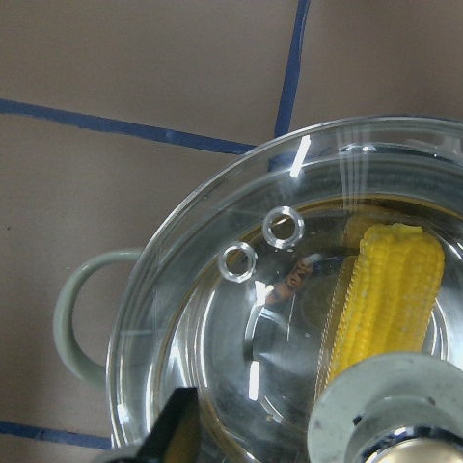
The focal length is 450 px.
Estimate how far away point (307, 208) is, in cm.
22.3
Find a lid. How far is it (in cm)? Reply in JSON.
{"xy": [235, 293], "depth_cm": 29.0}
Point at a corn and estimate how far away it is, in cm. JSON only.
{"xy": [396, 275], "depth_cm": 24.2}
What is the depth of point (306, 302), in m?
0.31
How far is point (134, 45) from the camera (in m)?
0.32
